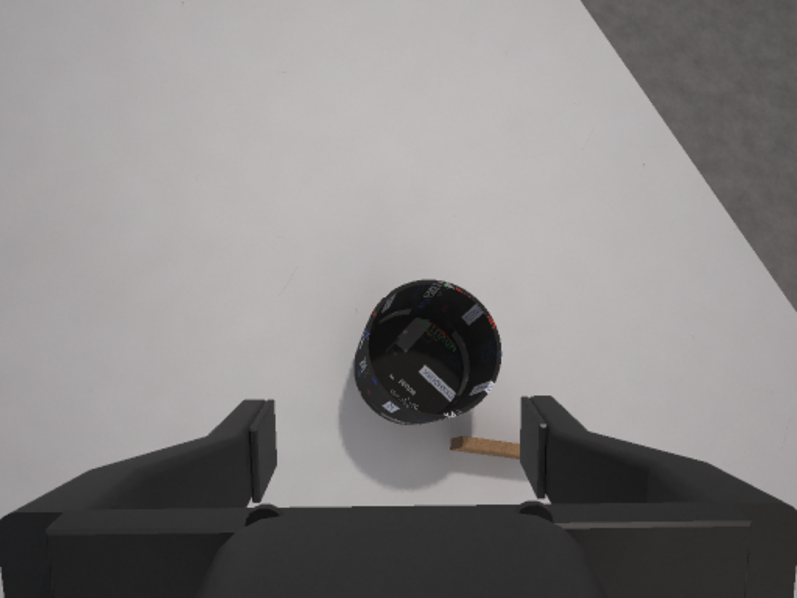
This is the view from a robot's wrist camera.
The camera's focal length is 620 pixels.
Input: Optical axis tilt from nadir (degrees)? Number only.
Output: 20
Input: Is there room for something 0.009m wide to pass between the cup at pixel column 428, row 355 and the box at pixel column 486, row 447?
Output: Yes.
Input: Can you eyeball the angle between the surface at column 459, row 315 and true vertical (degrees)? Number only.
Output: 2
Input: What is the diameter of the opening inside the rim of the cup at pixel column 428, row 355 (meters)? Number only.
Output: 0.088
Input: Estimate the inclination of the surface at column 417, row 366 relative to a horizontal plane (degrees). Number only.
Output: 0
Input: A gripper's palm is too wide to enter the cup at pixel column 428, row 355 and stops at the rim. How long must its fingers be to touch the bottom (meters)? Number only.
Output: 0.075
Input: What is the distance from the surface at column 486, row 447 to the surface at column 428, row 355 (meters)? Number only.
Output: 0.084
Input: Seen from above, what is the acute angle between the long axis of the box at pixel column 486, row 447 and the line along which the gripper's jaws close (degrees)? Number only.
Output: 7
